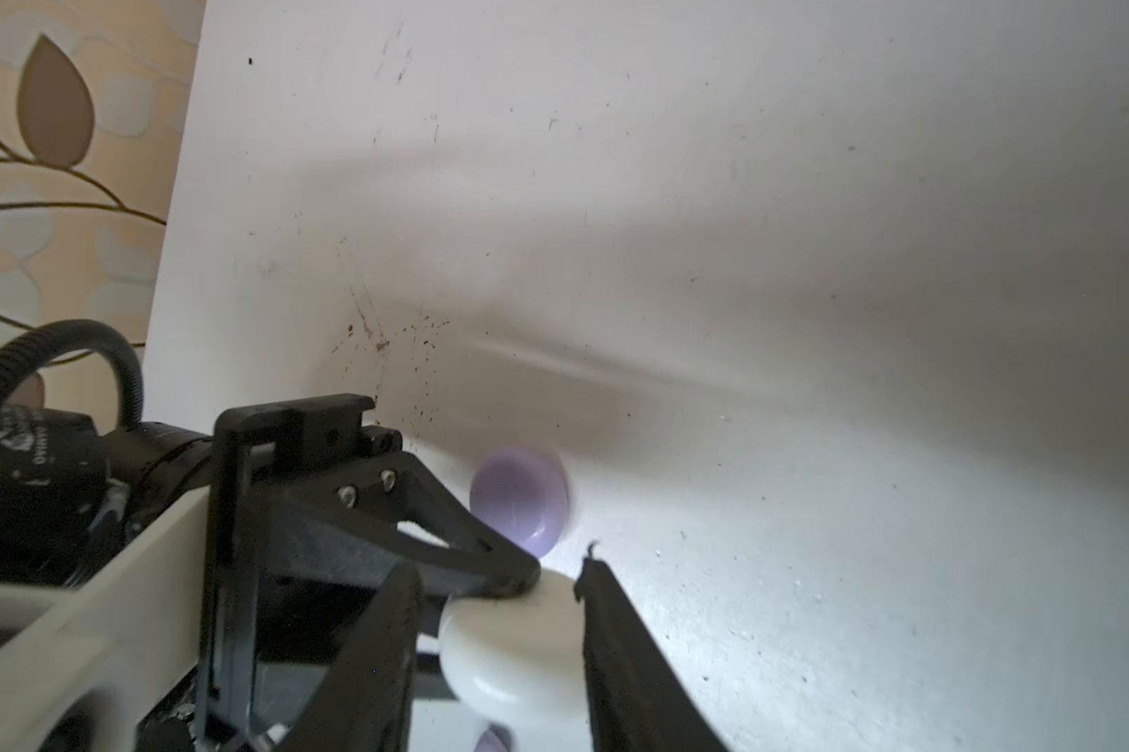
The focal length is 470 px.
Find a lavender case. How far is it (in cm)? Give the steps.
Location: (518, 498)
Opposite edges: (478, 463), (569, 522)
Size in pixels = √((569 - 478)² + (522 - 463)²) = 108 px
Real size ≈ 4.8 cm
Depth = focal length · real size / size in pixels = 470 · 4.8 / 108 = 20.9 cm
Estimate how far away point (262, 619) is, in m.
0.144
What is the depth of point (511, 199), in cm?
25.6
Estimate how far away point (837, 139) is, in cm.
17.8
